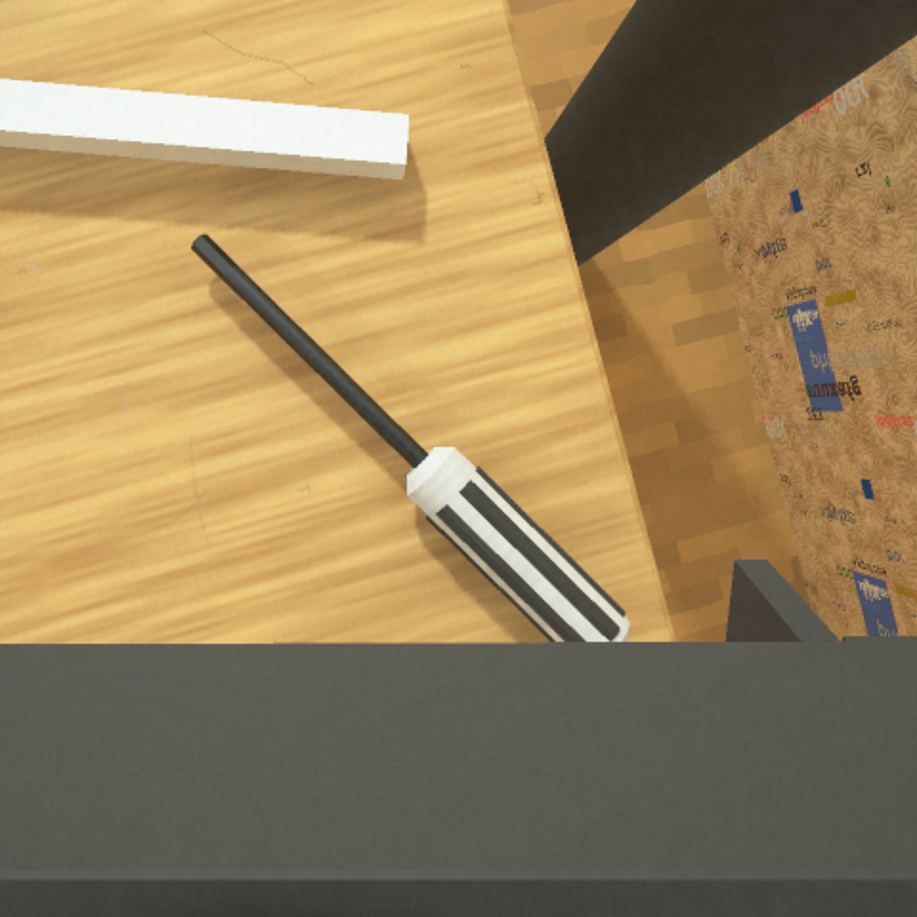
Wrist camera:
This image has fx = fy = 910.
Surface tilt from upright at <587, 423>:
90°
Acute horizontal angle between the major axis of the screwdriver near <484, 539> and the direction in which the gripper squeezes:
45°
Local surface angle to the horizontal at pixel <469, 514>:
7°
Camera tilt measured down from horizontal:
83°
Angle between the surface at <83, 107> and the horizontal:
0°
